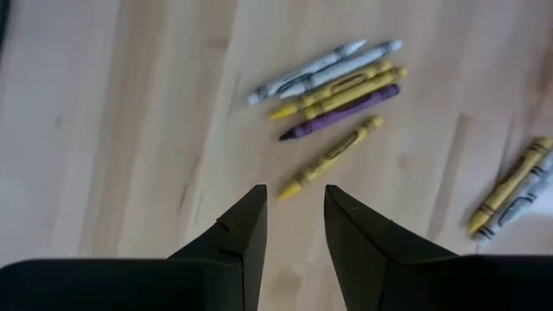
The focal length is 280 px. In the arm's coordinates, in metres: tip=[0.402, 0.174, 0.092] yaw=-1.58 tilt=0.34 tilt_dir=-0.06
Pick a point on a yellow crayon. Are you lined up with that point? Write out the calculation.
Yellow crayon: pixel (314, 169)
Going straight down, the gripper lands at: (288, 178)
Error right in the image ≈ 0.018 m
Error up in the image ≈ 0.006 m
Image right, in the arm's axes = (cos(yaw), sin(yaw)) = (cos(-1.58), sin(-1.58)) = (-0.009, -1.000)
Image up, in the arm's axes = (-sin(yaw), cos(yaw)) = (1.000, -0.009)
Move = error right × image right + error up × image up = 0.018 × (-0.009, -1.000) + 0.006 × (1.000, -0.009) = (0.006, -0.018) m
Target = tip + move = (0.402, 0.174) + (0.006, -0.018) = (0.408, 0.156) m
Distance to move = √(0.006² + (-0.018)²) = 0.019 m
Lined up (within 0.02 m)? 0.019 < 0.02, so yes
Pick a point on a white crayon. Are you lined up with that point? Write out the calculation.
White crayon: pixel (273, 87)
Going straight down, the gripper lands at: (288, 178)
Error right in the image ≈ -0.011 m
Error up in the image ≈ 0.062 m
Image right, in the arm's axes = (cos(yaw), sin(yaw)) = (cos(-1.58), sin(-1.58)) = (-0.009, -1.000)
Image up, in the arm's axes = (-sin(yaw), cos(yaw)) = (1.000, -0.009)
Move = error right × image right + error up × image up = -0.011 × (-0.009, -1.000) + 0.062 × (1.000, -0.009) = (0.062, 0.010) m
Target = tip + move = (0.402, 0.174) + (0.062, 0.010) = (0.464, 0.184) m
Distance to move = √(0.062² + 0.010²) = 0.063 m
Lined up (within 0.02 m)? 0.063 ≥ 0.02, so no
